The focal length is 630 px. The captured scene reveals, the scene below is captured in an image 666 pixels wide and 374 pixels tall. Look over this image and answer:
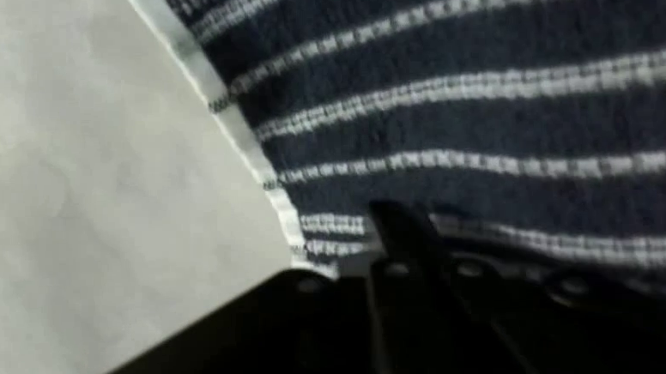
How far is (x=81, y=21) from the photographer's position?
25.8 cm

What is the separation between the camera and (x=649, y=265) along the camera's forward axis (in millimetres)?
141

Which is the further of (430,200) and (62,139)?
(62,139)

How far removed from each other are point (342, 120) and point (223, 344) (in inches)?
3.52

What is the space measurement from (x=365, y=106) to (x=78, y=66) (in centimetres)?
16.1

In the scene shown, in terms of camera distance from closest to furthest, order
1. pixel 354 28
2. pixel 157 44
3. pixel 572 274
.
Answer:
pixel 572 274 < pixel 354 28 < pixel 157 44

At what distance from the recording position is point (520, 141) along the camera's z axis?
0.147 metres

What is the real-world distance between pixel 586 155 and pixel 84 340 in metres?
0.328

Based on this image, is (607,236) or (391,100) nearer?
(607,236)

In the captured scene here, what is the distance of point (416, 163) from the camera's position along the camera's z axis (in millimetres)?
169

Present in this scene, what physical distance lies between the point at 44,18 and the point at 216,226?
120 millimetres

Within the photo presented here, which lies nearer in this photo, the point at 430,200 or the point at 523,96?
the point at 523,96

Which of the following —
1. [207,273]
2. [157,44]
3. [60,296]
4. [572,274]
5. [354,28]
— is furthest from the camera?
[60,296]

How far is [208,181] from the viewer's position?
0.264m

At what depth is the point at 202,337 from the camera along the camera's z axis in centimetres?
10.3

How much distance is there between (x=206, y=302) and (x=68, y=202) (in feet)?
0.302

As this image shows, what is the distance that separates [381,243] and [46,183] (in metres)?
0.234

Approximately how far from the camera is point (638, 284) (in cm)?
14.5

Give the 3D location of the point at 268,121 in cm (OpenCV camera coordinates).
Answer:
(-2.0, -2.0, 19.1)

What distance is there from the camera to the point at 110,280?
333 millimetres

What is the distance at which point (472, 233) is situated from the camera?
0.167 m

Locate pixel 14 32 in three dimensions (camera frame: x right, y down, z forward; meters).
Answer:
(-0.148, -0.072, 0.281)

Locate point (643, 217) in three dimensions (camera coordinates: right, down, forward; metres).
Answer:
(0.065, 0.006, 0.138)
